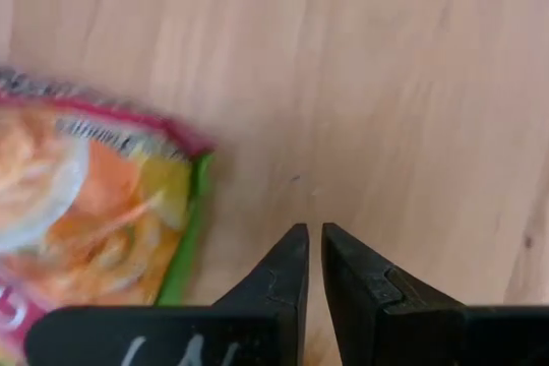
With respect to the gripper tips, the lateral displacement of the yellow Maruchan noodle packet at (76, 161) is 2.4 inches left.
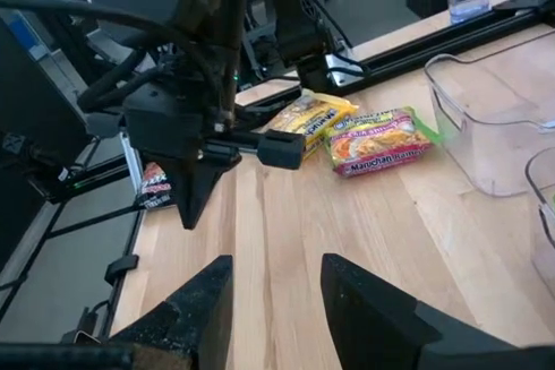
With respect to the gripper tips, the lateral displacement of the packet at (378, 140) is 6.9 inches right.
